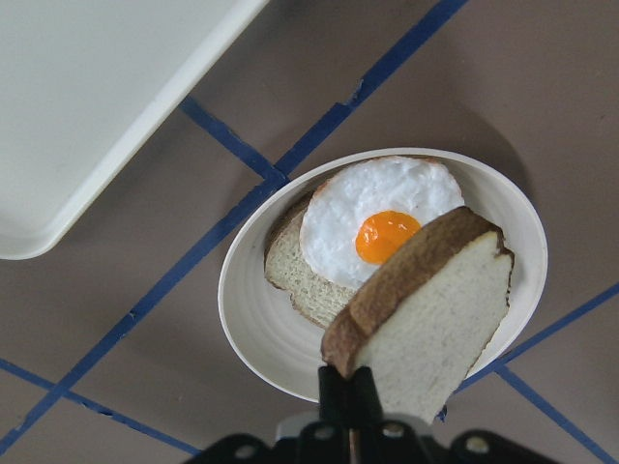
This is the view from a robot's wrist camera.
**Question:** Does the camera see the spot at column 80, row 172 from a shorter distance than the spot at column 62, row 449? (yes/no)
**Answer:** yes

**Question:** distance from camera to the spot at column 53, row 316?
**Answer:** about 29.8 centimetres

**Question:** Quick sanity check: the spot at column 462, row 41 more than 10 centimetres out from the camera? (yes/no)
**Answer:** yes

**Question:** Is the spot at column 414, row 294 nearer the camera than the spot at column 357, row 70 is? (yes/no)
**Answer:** yes

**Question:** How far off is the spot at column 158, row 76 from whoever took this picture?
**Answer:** about 21.9 centimetres

